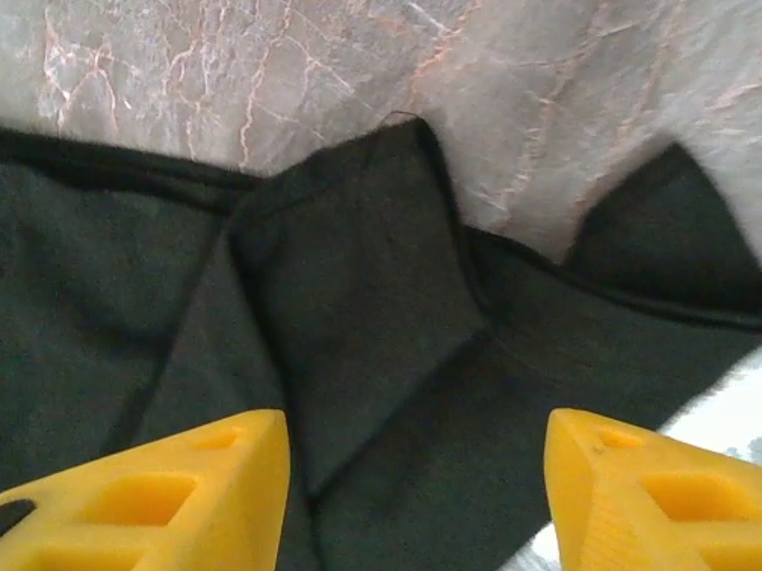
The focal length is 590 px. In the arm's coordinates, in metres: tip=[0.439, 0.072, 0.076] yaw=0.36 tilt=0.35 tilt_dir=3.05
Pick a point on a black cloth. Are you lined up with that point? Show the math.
Black cloth: pixel (127, 298)
Spot straight below the gripper: (478, 313)
Offset right in the picture ≈ -0.107 m
Offset up in the picture ≈ -0.014 m, after correcting for the viewing angle (in raw pixels, the point is above the landing spot)
Picture right, in the arm's axes = (cos(yaw), sin(yaw)) = (cos(0.36), sin(0.36)) = (0.936, 0.352)
Picture up, in the arm's axes = (-sin(yaw), cos(yaw)) = (-0.352, 0.936)
Move = offset right × picture right + offset up × picture up = -0.107 × (0.936, 0.352) + (-0.014) × (-0.352, 0.936) = (-0.095, -0.051) m
Goal = tip + move = (0.439, 0.072) + (-0.095, -0.051) = (0.344, 0.021) m
Length of the move = √((-0.095)² + (-0.051)²) = 0.108 m
Lined up (within 0.02 m)? 0.108 ≥ 0.02, so no
